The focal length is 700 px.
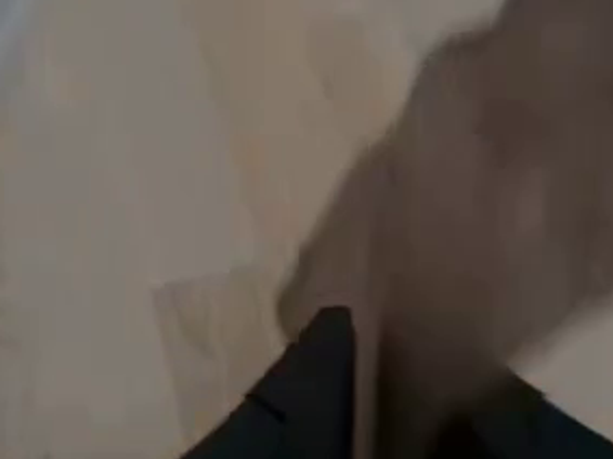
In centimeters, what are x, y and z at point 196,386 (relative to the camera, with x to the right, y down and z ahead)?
(-3.6, 5.2, 23.2)

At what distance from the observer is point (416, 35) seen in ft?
0.97

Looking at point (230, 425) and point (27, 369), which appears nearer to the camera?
point (230, 425)

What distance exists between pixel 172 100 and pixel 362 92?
0.250 ft

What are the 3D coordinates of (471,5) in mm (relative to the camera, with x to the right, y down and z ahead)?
(73, -100, 309)

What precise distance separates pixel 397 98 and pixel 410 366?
0.21 m

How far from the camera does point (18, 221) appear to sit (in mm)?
235

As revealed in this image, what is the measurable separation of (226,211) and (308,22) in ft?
0.30

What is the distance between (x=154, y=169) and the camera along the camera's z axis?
252 millimetres

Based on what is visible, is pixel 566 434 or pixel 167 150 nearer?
pixel 566 434

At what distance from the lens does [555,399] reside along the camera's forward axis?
26.1 centimetres

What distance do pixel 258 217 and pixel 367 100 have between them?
0.07 metres

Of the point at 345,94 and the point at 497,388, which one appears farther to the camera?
the point at 345,94

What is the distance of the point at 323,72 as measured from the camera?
0.28 m

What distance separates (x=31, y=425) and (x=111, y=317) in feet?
0.13

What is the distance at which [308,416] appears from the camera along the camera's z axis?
6.9 centimetres

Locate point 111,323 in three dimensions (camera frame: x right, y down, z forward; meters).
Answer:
(-0.065, 0.031, 0.232)

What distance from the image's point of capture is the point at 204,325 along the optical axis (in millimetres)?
239

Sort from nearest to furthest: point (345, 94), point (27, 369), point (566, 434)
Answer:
point (566, 434) → point (27, 369) → point (345, 94)

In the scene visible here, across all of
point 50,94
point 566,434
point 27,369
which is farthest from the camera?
point 50,94

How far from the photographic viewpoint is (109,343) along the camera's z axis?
0.23 meters

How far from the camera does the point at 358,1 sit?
0.969ft

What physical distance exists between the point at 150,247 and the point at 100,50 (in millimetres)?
79
